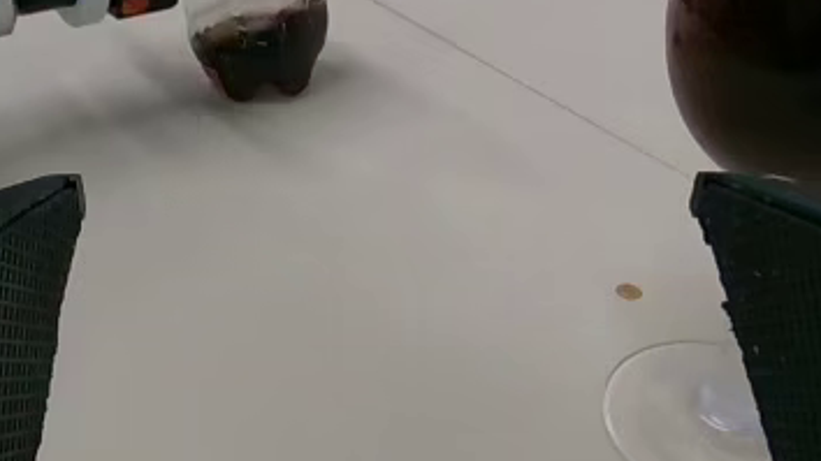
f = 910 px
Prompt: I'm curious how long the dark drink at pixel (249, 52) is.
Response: 5 cm.

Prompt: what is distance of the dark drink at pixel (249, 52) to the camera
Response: 40 cm.

